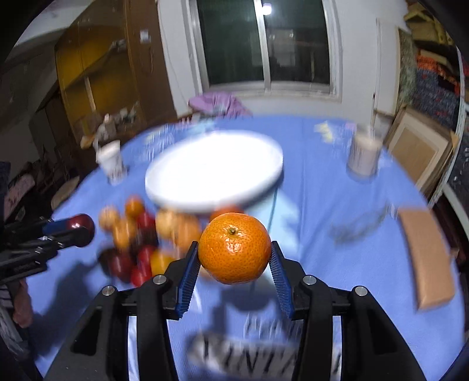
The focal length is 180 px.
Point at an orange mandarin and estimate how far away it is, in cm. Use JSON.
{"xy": [234, 247], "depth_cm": 10.1}
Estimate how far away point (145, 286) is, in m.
0.067
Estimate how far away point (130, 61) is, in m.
0.777
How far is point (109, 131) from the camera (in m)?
1.088
